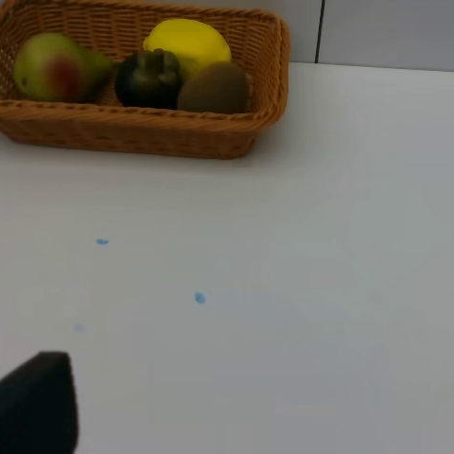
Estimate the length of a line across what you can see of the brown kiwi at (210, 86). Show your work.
Real span ≈ 6.8 cm
Edges: (183, 85), (248, 89)
Apparent span = √((248 - 183)² + (89 - 85)²) = 65 px
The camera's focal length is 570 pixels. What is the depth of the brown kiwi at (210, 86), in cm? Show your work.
Depth = focal length · real span / apparent span = 570 · 6.8 / 65 = 59.6 cm
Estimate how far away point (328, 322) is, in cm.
46.1
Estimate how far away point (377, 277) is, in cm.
49.5
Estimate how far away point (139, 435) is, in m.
0.39
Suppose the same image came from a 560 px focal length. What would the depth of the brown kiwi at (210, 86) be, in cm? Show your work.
Depth = focal length · real span / apparent span = 560 · 6.8 / 65 = 58.6 cm
